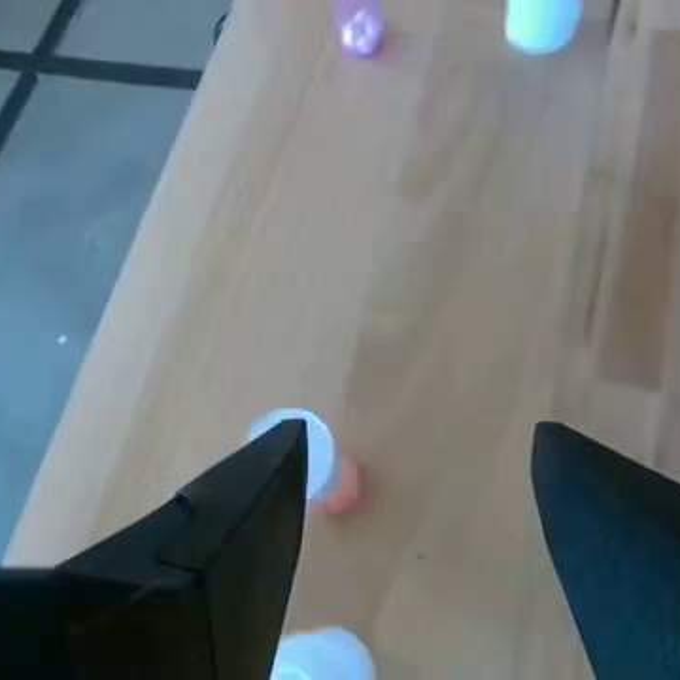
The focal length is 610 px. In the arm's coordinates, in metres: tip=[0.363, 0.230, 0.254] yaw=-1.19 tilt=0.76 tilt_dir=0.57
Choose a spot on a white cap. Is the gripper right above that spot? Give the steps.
White cap: pixel (320, 652)
Spot straight below the gripper: (463, 526)
Offset right in the image ≈ -0.038 m
Offset up in the image ≈ -0.039 m
Image right, in the arm's axes = (cos(yaw), sin(yaw)) = (cos(-1.19), sin(-1.19)) = (0.372, -0.928)
Image up, in the arm's axes = (-sin(yaw), cos(yaw)) = (0.928, 0.372)
Move = offset right × image right + offset up × image up = -0.038 × (0.372, -0.928) + (-0.039) × (0.928, 0.372) = (-0.050, 0.021) m
New position = tip + move = (0.363, 0.230) + (-0.050, 0.021) = (0.313, 0.251) m
Length of the move = √((-0.050)² + 0.021²) = 0.054 m
Lined up (within 0.02 m)? 0.054 ≥ 0.02, so no
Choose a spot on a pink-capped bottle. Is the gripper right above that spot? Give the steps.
Pink-capped bottle: pixel (365, 34)
Spot straight below the gripper: (463, 526)
Offset right in the image ≈ -0.034 m
Offset up in the image ≈ 0.229 m
Image right, in the arm's axes = (cos(yaw), sin(yaw)) = (cos(-1.19), sin(-1.19)) = (0.372, -0.928)
Image up, in the arm's axes = (-sin(yaw), cos(yaw)) = (0.928, 0.372)
Move = offset right × image right + offset up × image up = -0.034 × (0.372, -0.928) + 0.229 × (0.928, 0.372) = (0.200, 0.117) m
New position = tip + move = (0.363, 0.230) + (0.200, 0.117) = (0.563, 0.347) m
Length of the move = √(0.200² + 0.117²) = 0.232 m
Lined up (within 0.02 m)? 0.232 ≥ 0.02, so no
